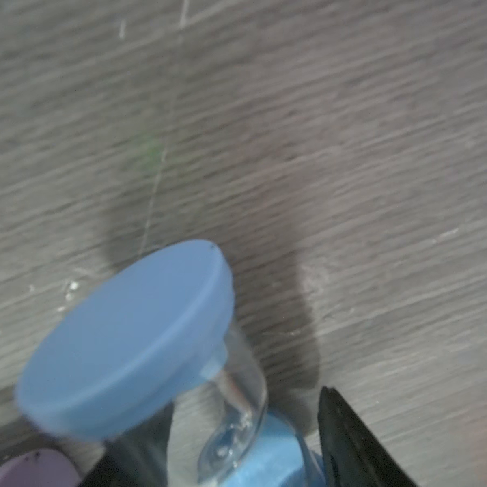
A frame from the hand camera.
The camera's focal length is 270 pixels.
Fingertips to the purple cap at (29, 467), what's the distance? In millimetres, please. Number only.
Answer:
77
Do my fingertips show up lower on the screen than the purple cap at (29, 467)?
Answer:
no
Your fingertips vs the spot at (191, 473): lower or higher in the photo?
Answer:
higher
